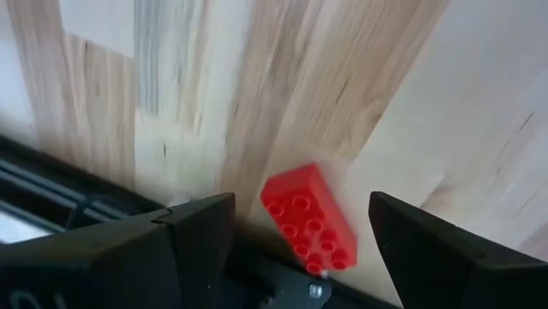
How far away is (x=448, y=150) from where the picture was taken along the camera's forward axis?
0.131m

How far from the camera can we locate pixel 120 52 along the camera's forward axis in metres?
0.149

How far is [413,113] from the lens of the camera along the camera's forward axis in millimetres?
127

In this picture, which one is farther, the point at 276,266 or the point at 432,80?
the point at 276,266

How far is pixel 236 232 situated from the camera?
7.96 inches

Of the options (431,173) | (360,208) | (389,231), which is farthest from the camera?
(360,208)

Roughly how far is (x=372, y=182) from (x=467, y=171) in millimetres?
45

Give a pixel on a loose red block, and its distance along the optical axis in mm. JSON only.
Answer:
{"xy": [309, 220], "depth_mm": 146}

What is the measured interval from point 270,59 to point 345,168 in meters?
0.069

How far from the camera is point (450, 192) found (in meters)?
0.142

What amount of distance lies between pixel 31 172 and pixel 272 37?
21.0 cm

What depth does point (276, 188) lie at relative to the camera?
0.151 meters

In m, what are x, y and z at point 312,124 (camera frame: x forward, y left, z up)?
(0.142, -0.018, 0.017)

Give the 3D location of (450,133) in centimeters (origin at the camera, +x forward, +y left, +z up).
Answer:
(12.7, -8.0, 1.1)

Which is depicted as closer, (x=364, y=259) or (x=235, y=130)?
(x=235, y=130)

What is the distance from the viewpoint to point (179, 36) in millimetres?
136

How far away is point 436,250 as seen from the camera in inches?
2.67

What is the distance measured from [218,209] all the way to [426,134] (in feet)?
0.333
